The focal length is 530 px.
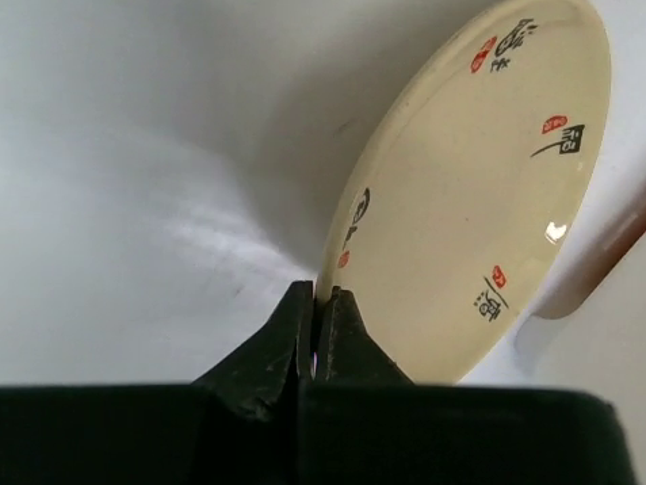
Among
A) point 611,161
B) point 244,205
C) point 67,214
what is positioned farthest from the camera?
point 611,161

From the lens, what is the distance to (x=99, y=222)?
0.516 ft

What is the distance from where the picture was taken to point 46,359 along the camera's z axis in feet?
0.578

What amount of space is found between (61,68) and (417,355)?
0.159 meters

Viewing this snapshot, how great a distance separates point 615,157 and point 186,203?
0.609 ft

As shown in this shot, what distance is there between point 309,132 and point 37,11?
0.252ft

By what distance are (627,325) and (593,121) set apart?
0.090 metres

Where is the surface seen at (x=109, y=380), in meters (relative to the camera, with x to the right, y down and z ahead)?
(-0.076, 0.049, 0.191)

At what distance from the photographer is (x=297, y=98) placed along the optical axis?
0.521 ft

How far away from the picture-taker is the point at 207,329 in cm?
19.5

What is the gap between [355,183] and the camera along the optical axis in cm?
13.5

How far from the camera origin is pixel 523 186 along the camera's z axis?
0.690 ft

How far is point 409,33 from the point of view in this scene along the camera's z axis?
0.527 feet

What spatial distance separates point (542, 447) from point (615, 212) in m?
0.255

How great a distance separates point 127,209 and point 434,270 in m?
0.115

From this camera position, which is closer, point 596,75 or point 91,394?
point 91,394

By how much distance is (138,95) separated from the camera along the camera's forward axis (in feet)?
0.467

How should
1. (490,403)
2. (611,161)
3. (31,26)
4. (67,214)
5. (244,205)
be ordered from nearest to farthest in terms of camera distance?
(490,403)
(31,26)
(67,214)
(244,205)
(611,161)

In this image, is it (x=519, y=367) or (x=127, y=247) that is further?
(x=519, y=367)

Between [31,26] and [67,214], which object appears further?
[67,214]

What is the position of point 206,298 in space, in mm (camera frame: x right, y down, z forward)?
(-40, 20, 187)

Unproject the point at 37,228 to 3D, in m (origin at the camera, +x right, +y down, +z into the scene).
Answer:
(-0.080, -0.004, 0.151)

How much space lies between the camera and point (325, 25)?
15.0 centimetres
